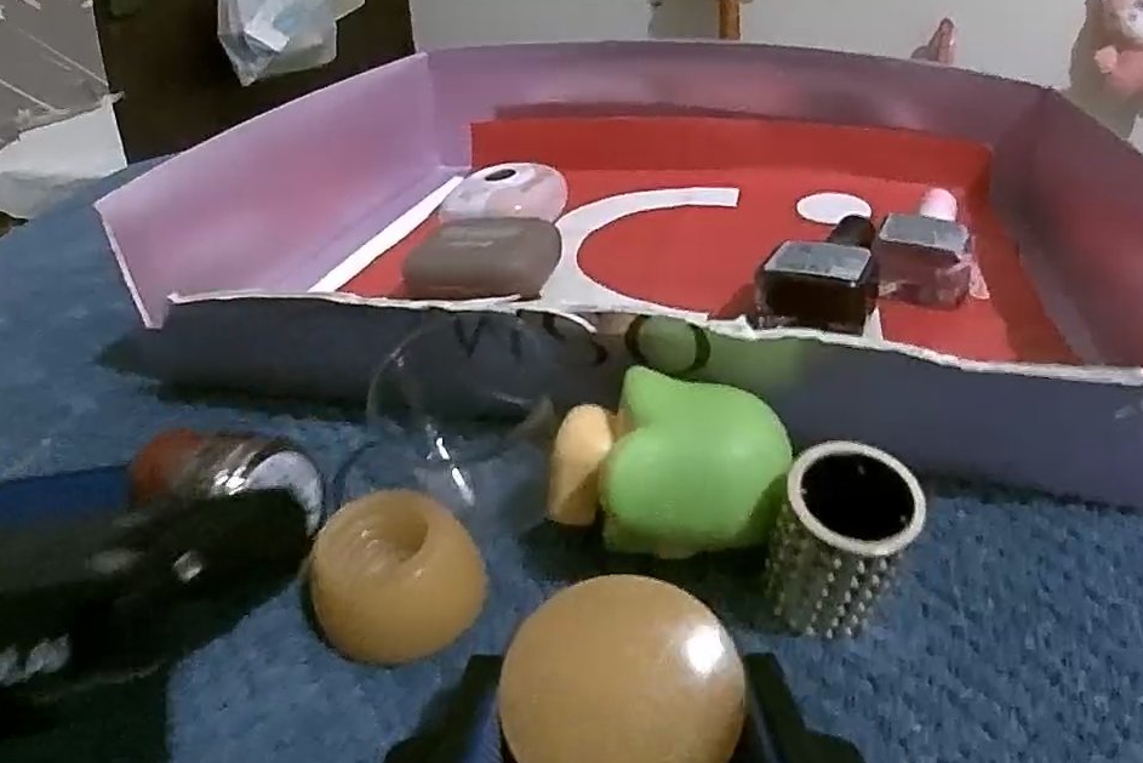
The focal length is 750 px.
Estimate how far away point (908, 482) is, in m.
0.126
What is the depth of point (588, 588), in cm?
11.5
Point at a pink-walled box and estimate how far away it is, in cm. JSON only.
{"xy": [243, 246], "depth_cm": 24.9}
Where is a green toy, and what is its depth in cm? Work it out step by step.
Pixel: (687, 465)
Edges: (650, 553), (689, 381)
Span in the image = sqrt((689 - 650)^2 + (553 - 381)^2) = 176 px
True span: about 3.4 cm
Depth = focal length * true span / span in the image = 750 * 3.4 / 176 = 14.5 cm
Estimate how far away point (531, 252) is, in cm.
23.7
